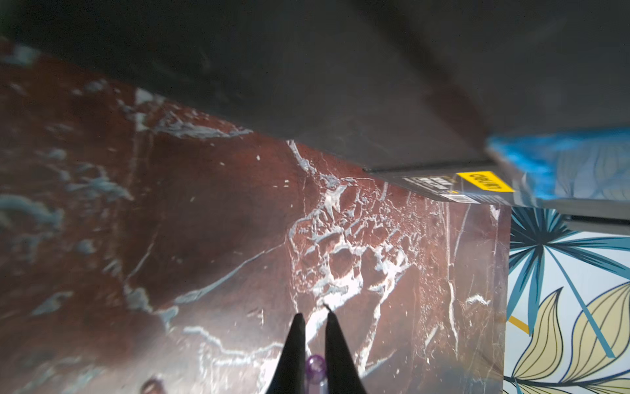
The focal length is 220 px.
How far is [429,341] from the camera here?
25.5 centimetres

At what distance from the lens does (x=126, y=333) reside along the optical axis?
0.090 meters

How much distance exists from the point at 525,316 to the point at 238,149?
0.696 meters

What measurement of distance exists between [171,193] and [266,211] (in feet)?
0.156

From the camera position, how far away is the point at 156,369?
0.096 m

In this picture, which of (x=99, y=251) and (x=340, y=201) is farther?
(x=340, y=201)

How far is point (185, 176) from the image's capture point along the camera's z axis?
10.2 cm

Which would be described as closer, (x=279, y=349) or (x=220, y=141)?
(x=220, y=141)

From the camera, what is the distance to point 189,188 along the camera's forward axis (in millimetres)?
103

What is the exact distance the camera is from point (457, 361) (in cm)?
31.1

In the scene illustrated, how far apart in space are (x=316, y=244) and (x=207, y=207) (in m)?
0.073

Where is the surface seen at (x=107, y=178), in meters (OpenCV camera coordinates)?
(-0.081, -0.007, 0.086)

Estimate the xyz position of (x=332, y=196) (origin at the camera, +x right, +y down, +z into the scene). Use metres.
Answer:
(0.013, 0.000, 0.159)

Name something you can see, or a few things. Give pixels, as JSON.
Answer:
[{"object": "translucent protective cover", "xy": [315, 366]}]

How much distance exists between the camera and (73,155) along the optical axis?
0.080 m

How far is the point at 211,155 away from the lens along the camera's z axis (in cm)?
10.9

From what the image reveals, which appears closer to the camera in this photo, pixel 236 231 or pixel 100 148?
pixel 100 148

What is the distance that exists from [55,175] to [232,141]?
0.064 meters
